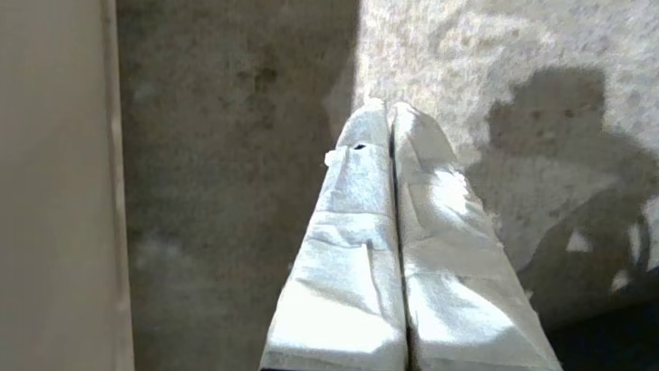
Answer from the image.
Operator: I'm wondering how far the spot at (x=261, y=248) is from the spot at (x=641, y=229). In millimetres, please. Reply in plain English.
Robot: Around 325mm.
Operator: Which is further off, the spot at (x=261, y=248) or the spot at (x=336, y=48)? Reply in plain English.
Robot: That would be the spot at (x=261, y=248).
Operator: Measure how far the spot at (x=336, y=48) and the spot at (x=576, y=337) are from each other. In millimetres, please. Reply in plain English.
Robot: Close to 315mm.
Operator: I'd like the distance from the camera to the spot at (x=220, y=146). In millimetres, please. Reply in plain English.
Robot: 491mm.
